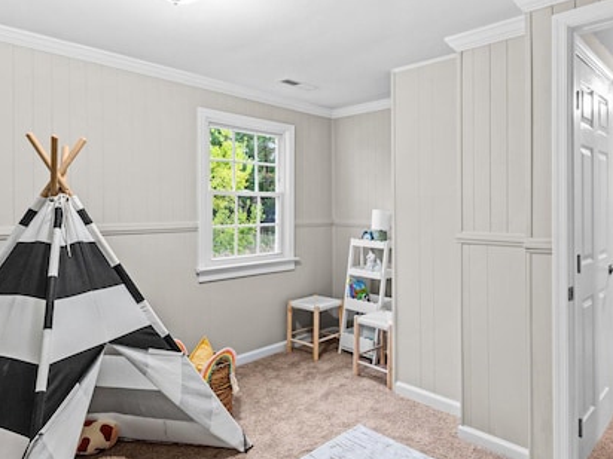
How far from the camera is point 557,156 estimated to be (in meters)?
1.99

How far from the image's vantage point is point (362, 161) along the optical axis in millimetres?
4559

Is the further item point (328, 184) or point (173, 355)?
point (328, 184)

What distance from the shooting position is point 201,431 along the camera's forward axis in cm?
273

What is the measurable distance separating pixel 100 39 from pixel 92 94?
0.41 m

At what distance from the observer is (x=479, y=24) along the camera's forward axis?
2452 mm

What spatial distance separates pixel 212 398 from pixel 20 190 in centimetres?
174

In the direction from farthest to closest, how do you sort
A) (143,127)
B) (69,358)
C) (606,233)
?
(143,127) → (606,233) → (69,358)

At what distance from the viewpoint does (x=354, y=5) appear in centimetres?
231

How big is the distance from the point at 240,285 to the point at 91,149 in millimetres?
1635

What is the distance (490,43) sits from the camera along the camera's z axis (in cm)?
251

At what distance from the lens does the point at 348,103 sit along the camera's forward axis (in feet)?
14.8

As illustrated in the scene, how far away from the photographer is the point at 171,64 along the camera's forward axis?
3.49 m

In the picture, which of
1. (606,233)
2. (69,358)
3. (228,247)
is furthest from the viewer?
(228,247)

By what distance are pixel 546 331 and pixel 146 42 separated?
292cm

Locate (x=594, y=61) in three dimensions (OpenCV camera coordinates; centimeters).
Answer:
(159, -93, 233)

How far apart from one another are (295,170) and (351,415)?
92.1 inches

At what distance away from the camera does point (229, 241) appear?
4192mm

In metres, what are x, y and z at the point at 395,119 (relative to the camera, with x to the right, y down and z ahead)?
(0.67, -0.83, 3.36)

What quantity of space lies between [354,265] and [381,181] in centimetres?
89

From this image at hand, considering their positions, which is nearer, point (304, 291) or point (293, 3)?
point (293, 3)

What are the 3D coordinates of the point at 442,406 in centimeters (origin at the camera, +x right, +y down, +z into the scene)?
(95, 121, 314)

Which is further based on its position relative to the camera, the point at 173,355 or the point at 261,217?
the point at 261,217
